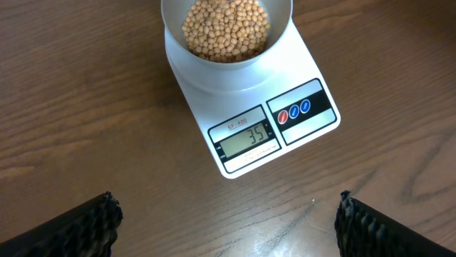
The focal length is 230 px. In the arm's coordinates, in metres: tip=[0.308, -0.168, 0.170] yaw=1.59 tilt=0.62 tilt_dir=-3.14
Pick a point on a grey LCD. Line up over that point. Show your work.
Grey LCD: pixel (248, 135)
Going straight down, the gripper lands at: (226, 182)
Offset right in the image: about 0.024 m
Offset up in the image: about 0.052 m
Image right, in the arm's axes = (cos(yaw), sin(yaw)) = (cos(1.59), sin(1.59)) = (-0.019, 1.000)
Image up, in the arm's axes = (-sin(yaw), cos(yaw)) = (-1.000, -0.019)
Move = offset right * image right + offset up * image up = 0.024 * (-0.019, 1.000) + 0.052 * (-1.000, -0.019) = (-0.052, 0.023) m
Target = tip + move = (0.308, -0.168) + (-0.052, 0.023) = (0.256, -0.145) m
Distance to move = sqrt((-0.052)^2 + 0.023^2) = 0.057 m
Lined up before the move (within 0.02 m)? 0.057 >= 0.02, so no
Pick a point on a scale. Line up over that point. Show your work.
Scale: pixel (203, 107)
Going straight down, the gripper lands at: (226, 182)
Offset right in the image: about -0.026 m
Offset up in the image: about 0.083 m
Image right, in the arm's axes = (cos(yaw), sin(yaw)) = (cos(1.59), sin(1.59)) = (-0.019, 1.000)
Image up, in the arm's axes = (-sin(yaw), cos(yaw)) = (-1.000, -0.019)
Move = offset right * image right + offset up * image up = -0.026 * (-0.019, 1.000) + 0.083 * (-1.000, -0.019) = (-0.083, -0.028) m
Target = tip + move = (0.308, -0.168) + (-0.083, -0.028) = (0.225, -0.196) m
Distance to move = sqrt((-0.083)^2 + (-0.028)^2) = 0.088 m
Lined up before the move (within 0.02 m)? 0.088 >= 0.02, so no
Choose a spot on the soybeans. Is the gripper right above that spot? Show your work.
Soybeans: pixel (227, 28)
Going straight down, the gripper lands at: (226, 182)
Offset right in the image: about -0.001 m
Offset up in the image: about 0.156 m
Image right, in the arm's axes = (cos(yaw), sin(yaw)) = (cos(1.59), sin(1.59)) = (-0.019, 1.000)
Image up, in the arm's axes = (-sin(yaw), cos(yaw)) = (-1.000, -0.019)
Move = offset right * image right + offset up * image up = -0.001 * (-0.019, 1.000) + 0.156 * (-1.000, -0.019) = (-0.156, -0.004) m
Target = tip + move = (0.308, -0.168) + (-0.156, -0.004) = (0.152, -0.172) m
Distance to move = sqrt((-0.156)^2 + (-0.004)^2) = 0.156 m
Lined up (within 0.02 m)? 0.156 >= 0.02, so no
